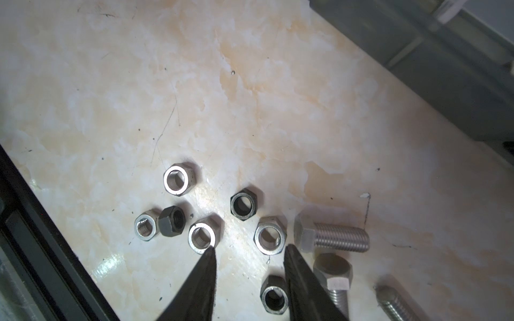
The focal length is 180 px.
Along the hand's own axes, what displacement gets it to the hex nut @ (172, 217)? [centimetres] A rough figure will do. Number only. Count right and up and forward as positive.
-6, -2, 5
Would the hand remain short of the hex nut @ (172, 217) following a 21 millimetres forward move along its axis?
yes
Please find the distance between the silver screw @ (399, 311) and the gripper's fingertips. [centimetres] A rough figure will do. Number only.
12
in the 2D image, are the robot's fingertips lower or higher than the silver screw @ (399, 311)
higher
